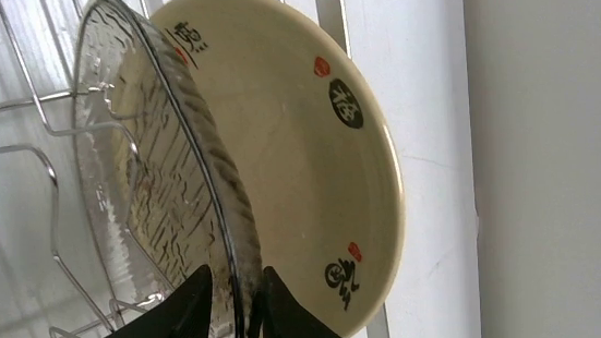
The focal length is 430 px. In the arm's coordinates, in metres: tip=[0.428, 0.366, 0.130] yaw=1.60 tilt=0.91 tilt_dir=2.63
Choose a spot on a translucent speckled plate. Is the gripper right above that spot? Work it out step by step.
Translucent speckled plate: pixel (190, 218)
Going straight down, the gripper lands at: (139, 234)
Error right in the image ≈ -0.012 m, after correcting for the viewing angle (in raw pixels, the point is right of the landing spot)
Error up in the image ≈ 0.020 m
Image right, in the arm's axes = (cos(yaw), sin(yaw)) = (cos(1.60), sin(1.60)) = (-0.029, 1.000)
Image up, in the arm's axes = (-sin(yaw), cos(yaw)) = (-1.000, -0.029)
Move = error right * image right + error up * image up = -0.012 * (-0.029, 1.000) + 0.020 * (-1.000, -0.029) = (-0.020, -0.013) m
Target = tip + move = (0.428, 0.366) + (-0.020, -0.013) = (0.408, 0.353) m
Length of the move = sqrt((-0.020)^2 + (-0.013)^2) = 0.024 m
Lined up (within 0.02 m)? 0.024 >= 0.02, so no
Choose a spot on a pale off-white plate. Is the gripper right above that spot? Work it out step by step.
Pale off-white plate: pixel (303, 131)
Going straight down, the gripper lands at: (139, 234)
Error right in the image ≈ 0.026 m
Error up in the image ≈ 0.050 m
Image right, in the arm's axes = (cos(yaw), sin(yaw)) = (cos(1.60), sin(1.60)) = (-0.029, 1.000)
Image up, in the arm's axes = (-sin(yaw), cos(yaw)) = (-1.000, -0.029)
Move = error right * image right + error up * image up = 0.026 * (-0.029, 1.000) + 0.050 * (-1.000, -0.029) = (-0.051, 0.025) m
Target = tip + move = (0.428, 0.366) + (-0.051, 0.025) = (0.377, 0.391) m
Length of the move = sqrt((-0.051)^2 + 0.025^2) = 0.057 m
Lined up (within 0.02 m)? 0.057 >= 0.02, so no
